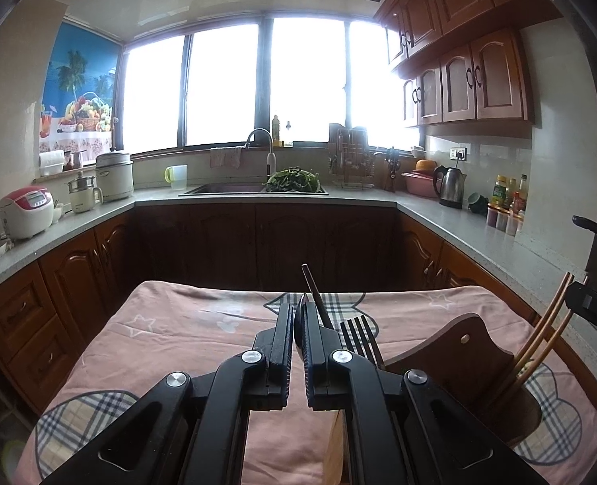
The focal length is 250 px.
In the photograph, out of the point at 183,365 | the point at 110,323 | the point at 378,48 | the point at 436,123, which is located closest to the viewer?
the point at 183,365

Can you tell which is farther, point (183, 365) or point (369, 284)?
point (369, 284)

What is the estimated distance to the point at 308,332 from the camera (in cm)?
9.2

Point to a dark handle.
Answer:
[314,292]

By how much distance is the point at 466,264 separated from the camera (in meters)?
0.623

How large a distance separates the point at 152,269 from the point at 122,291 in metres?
0.266

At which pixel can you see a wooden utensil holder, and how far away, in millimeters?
(460, 355), 117 millimeters

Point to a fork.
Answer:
(359, 336)

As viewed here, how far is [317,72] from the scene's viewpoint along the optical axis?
1.606 m

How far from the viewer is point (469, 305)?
41.1 centimetres

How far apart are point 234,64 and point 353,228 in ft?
5.306

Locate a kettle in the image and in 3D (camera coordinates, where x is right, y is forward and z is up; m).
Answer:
(451, 185), at (0.864, 1.166, 0.323)

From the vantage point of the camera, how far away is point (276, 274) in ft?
4.352

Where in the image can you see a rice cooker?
(25, 211)

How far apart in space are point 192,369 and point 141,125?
87.82 inches

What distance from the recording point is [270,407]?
66 millimetres

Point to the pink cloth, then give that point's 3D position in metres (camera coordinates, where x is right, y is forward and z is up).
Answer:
(178, 344), at (-0.180, 0.314, -0.153)

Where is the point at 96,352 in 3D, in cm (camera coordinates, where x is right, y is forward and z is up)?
(-31.2, 25.3, -16.9)

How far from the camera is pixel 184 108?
1.645 meters

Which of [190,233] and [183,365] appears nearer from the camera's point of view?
[183,365]

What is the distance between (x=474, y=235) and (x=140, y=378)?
3.219ft

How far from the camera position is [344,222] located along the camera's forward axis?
1220mm

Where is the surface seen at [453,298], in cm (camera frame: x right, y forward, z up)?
(33.4, 44.4, -11.8)
